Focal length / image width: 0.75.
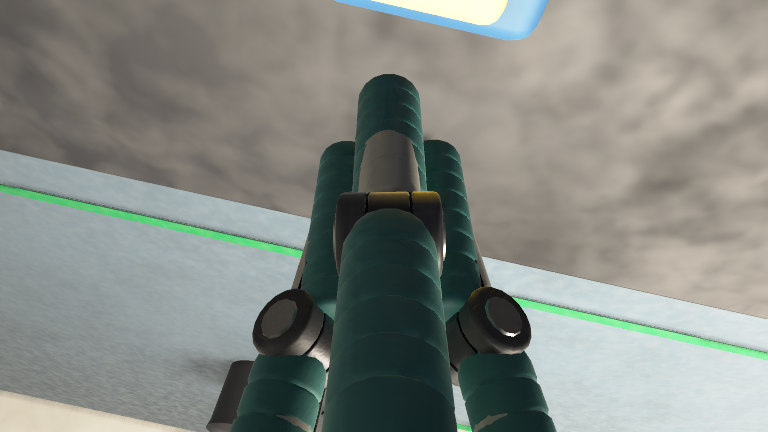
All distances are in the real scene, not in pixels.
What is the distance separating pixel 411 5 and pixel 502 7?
34 millimetres

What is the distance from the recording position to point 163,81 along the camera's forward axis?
0.388 meters

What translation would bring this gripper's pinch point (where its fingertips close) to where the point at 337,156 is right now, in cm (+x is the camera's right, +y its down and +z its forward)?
(-1.2, -0.3, 0.3)

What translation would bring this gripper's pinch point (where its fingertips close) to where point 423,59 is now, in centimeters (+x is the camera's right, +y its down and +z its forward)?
(2.2, -8.0, 20.6)

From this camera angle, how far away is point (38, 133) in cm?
45.6

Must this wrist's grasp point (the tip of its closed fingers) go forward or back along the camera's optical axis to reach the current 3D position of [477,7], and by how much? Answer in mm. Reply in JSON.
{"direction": "forward", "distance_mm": 85}

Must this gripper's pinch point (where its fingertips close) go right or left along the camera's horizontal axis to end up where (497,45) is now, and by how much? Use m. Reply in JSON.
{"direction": "right", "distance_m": 0.062}

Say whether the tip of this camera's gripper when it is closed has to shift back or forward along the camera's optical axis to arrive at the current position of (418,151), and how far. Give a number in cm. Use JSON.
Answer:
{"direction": "back", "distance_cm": 2.2}

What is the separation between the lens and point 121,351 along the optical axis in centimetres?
331.3

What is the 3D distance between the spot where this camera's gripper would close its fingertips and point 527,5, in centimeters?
13.9

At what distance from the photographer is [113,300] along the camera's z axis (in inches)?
108.42

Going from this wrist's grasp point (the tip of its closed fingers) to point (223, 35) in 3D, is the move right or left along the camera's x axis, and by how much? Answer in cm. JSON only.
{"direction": "left", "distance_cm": 9.7}

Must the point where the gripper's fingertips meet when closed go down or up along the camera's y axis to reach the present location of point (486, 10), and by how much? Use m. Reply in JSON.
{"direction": "up", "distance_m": 0.066}

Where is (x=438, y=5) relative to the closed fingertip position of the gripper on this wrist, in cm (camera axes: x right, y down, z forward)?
(1.9, -6.9, 8.7)

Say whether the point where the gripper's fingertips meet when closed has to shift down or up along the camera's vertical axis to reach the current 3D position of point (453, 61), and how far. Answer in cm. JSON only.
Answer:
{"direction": "up", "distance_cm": 7.9}

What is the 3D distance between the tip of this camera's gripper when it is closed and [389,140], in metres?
0.026

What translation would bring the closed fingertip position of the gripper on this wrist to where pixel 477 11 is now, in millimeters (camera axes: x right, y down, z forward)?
(34, -66, 86)

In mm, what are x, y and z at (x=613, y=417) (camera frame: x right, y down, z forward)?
(1136, 998, 2882)
